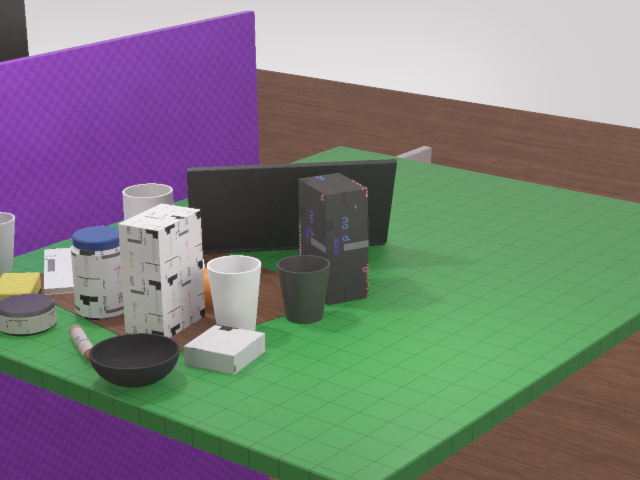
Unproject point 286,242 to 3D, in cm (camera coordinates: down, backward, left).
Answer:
(0.4, -227.6, 5.5)

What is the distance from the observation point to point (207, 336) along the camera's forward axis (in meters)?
1.880

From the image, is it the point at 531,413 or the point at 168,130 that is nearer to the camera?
the point at 168,130

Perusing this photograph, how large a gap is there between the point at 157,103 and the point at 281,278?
93.6 centimetres

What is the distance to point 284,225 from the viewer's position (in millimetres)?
2240

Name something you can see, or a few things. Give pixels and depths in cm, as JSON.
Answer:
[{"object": "bowl", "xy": [134, 356], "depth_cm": 185.5}, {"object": "jar", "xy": [97, 273], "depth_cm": 198.2}]

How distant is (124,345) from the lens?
1856 millimetres

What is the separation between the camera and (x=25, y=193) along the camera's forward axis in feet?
8.469

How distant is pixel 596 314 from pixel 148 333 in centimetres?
64.3

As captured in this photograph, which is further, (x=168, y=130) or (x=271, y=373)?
(x=168, y=130)

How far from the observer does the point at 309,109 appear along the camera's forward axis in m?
6.975

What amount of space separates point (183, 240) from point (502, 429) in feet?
6.088

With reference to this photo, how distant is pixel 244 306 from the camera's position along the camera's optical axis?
1925mm

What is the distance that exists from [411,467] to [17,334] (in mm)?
654

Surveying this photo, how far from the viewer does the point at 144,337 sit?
185.8cm

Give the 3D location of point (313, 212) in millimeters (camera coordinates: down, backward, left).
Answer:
(-40, -2045, 10)

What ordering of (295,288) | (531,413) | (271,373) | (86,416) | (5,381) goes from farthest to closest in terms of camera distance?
1. (531,413)
2. (86,416)
3. (5,381)
4. (295,288)
5. (271,373)

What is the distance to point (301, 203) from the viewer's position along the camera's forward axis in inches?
81.86
